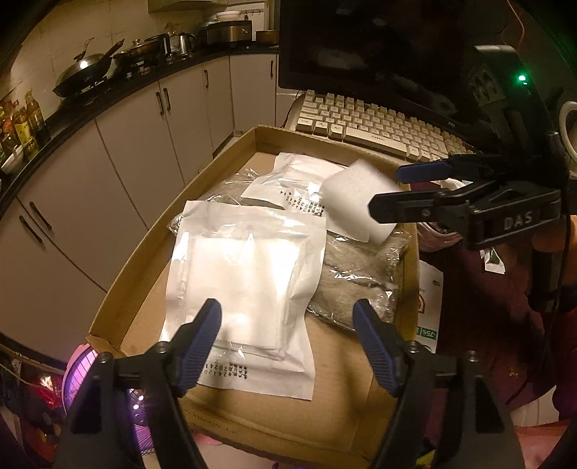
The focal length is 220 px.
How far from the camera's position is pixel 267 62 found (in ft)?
3.758

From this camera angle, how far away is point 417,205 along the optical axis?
0.351ft

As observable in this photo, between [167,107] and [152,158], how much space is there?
10.72 inches

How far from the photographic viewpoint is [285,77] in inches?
13.32

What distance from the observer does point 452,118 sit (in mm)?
302

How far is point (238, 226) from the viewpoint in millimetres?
161

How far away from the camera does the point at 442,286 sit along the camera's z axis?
0.183m

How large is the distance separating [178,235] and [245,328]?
0.297 feet

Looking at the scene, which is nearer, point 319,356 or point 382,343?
point 382,343

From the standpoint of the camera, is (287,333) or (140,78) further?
(140,78)

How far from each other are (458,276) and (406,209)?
16.0cm

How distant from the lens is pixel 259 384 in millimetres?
122

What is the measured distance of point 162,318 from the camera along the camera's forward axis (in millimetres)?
149

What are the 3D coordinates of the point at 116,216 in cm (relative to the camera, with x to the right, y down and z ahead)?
(-72.2, -11.1, 72.4)

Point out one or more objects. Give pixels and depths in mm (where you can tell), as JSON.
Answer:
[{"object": "dark monitor", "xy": [360, 43]}, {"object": "foam block", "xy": [353, 201], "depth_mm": 171}, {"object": "glowing pink lamp", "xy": [77, 371]}, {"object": "clear bag", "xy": [244, 275]}, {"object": "cardboard box", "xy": [144, 252], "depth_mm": 150}]

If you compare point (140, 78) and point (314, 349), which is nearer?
point (314, 349)

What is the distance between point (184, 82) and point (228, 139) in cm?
79.2

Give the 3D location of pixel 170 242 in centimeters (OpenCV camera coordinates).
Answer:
(-10.4, 0.0, 17.7)
